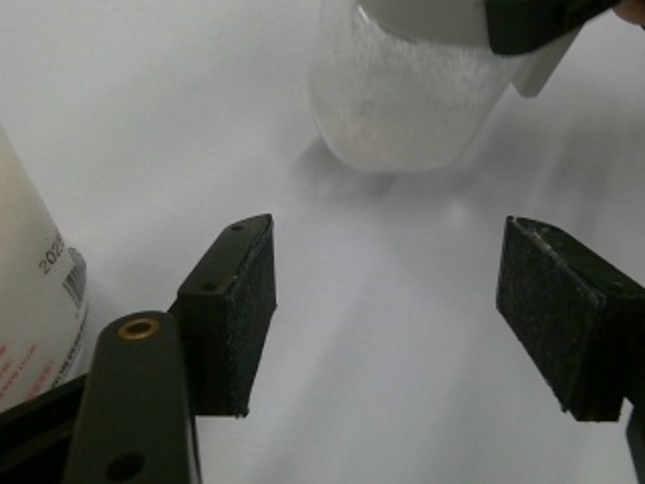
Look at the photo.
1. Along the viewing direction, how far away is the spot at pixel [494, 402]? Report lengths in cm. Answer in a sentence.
Seen from the camera, the spot at pixel [494, 402] lies at a depth of 19.0 cm.
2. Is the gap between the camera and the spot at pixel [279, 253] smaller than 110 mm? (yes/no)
no
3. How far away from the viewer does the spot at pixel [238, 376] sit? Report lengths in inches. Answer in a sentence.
The spot at pixel [238, 376] is at a depth of 3.1 in.
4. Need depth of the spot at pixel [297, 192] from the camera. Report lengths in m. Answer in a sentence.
The spot at pixel [297, 192] has a depth from the camera of 0.230 m.
